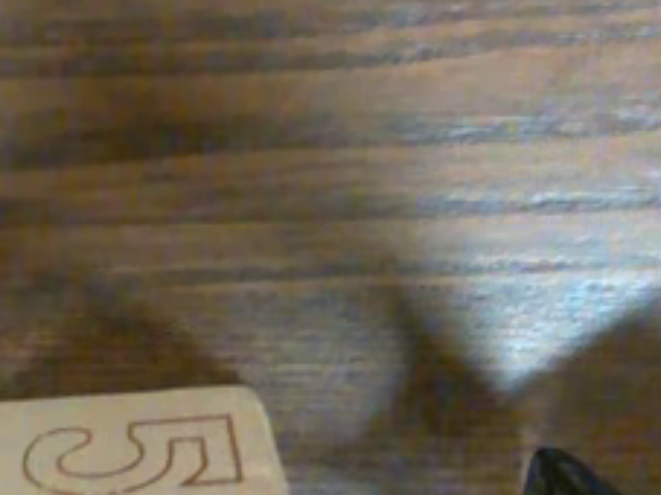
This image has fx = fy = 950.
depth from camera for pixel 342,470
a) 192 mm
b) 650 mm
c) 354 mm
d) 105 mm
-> d
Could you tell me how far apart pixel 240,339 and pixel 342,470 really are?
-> 19 mm
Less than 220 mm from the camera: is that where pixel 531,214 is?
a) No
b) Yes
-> b
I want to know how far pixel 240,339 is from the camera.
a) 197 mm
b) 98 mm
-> b
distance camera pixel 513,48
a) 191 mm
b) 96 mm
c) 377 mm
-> b
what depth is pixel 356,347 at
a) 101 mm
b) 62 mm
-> a
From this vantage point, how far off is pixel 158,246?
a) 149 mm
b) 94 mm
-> b
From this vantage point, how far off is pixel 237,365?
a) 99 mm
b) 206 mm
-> a
